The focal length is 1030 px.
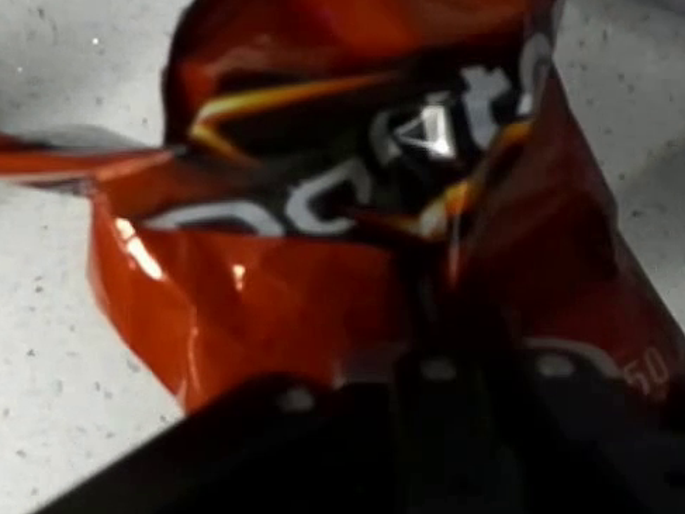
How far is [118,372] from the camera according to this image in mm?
311

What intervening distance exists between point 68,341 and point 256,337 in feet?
0.564

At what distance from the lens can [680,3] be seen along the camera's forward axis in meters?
0.266

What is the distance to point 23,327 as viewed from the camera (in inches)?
11.91

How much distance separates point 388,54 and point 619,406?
0.052 metres

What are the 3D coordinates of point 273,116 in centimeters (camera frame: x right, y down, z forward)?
(-0.9, -1.9, 13.4)

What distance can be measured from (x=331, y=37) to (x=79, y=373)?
0.203m

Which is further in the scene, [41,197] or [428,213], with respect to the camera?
[41,197]

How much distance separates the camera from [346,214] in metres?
0.141

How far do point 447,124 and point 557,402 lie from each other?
0.041 m

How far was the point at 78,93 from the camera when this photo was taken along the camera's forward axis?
0.276m

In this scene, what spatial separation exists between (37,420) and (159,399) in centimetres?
3.9

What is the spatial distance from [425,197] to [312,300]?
0.072 ft

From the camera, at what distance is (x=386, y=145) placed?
0.454 feet

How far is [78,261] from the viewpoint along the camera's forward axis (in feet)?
0.970

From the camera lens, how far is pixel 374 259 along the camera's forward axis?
14.5cm

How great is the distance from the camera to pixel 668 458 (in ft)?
0.335

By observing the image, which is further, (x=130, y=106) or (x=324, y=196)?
(x=130, y=106)

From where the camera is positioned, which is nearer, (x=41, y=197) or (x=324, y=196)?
(x=324, y=196)

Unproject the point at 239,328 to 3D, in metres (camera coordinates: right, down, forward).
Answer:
(-0.015, 0.010, 0.149)

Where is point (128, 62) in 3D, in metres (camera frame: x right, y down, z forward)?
(-0.058, -0.053, 0.274)
